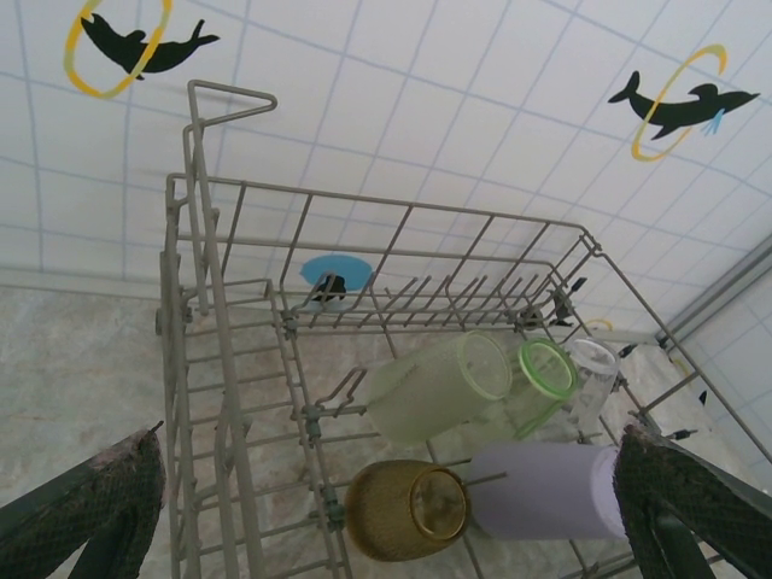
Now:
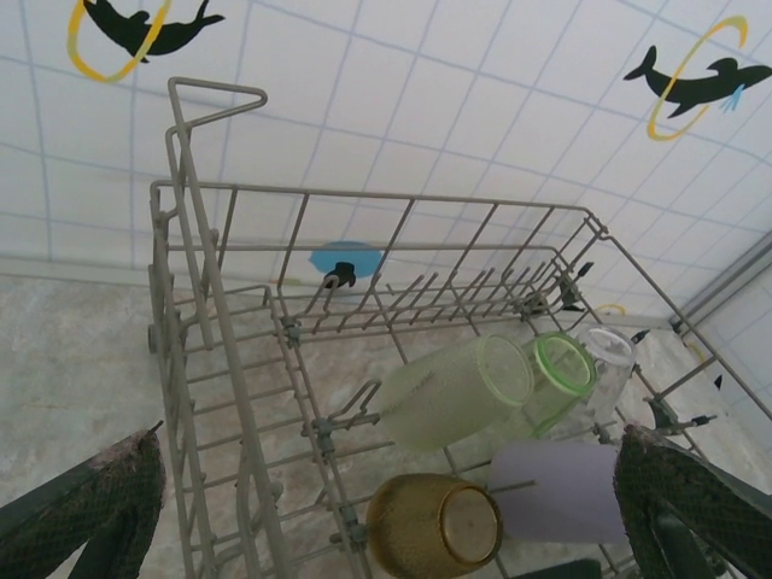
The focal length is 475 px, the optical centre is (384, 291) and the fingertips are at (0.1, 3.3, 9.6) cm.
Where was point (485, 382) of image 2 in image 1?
[464, 375]
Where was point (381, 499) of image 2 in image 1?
[360, 481]
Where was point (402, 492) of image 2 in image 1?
[378, 474]
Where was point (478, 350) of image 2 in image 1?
[459, 344]
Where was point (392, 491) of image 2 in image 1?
[370, 474]
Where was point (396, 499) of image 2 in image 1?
[372, 480]
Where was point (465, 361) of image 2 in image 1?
[446, 354]
